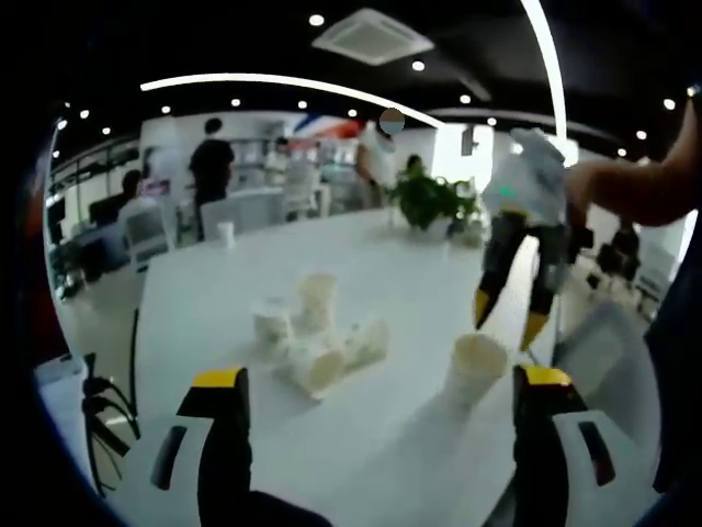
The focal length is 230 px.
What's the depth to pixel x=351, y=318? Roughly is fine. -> 18 inches
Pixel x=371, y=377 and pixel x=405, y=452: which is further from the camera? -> Pixel x=371, y=377
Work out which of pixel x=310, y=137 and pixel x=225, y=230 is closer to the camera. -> Pixel x=225, y=230
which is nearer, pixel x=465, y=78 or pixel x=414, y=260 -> Pixel x=414, y=260
